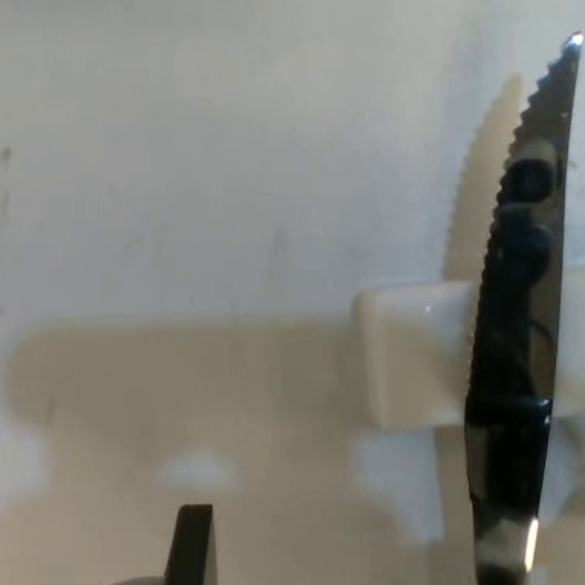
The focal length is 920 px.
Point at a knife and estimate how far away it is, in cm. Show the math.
Position in the image: (510, 397)
Opposite edges: (473, 348), (556, 358)
Apparent size = √((556 − 473)² + (358 − 348)²) = 84 px
Physical size ≈ 1.7 cm
Distance from the camera = focal length × physical size / apparent size = 920 × 1.7 / 84 = 18.6 cm
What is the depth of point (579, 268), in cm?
19.8
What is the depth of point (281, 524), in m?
0.226
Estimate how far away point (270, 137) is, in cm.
21.9
